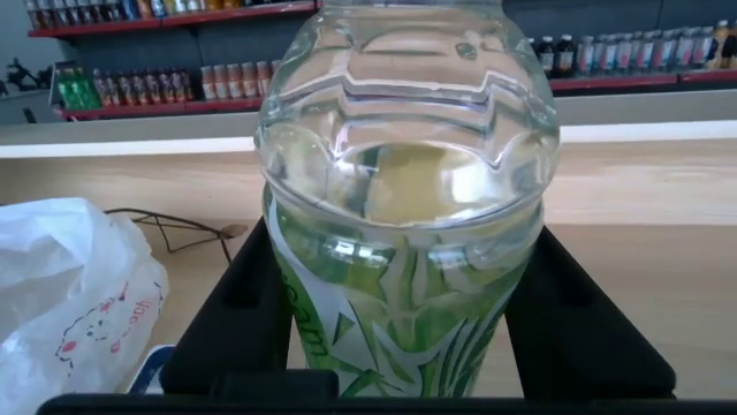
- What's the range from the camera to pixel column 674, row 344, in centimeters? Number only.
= 34.8
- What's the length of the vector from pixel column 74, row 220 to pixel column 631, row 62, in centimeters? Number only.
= 182.8
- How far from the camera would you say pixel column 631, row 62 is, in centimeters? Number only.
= 146.3
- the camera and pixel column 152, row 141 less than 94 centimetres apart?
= Yes
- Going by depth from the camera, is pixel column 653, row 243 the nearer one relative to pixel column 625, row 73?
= Yes
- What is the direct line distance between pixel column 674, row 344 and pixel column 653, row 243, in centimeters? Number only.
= 17.2
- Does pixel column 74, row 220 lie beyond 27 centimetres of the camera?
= Yes
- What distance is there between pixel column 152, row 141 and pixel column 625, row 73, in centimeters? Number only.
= 171.4
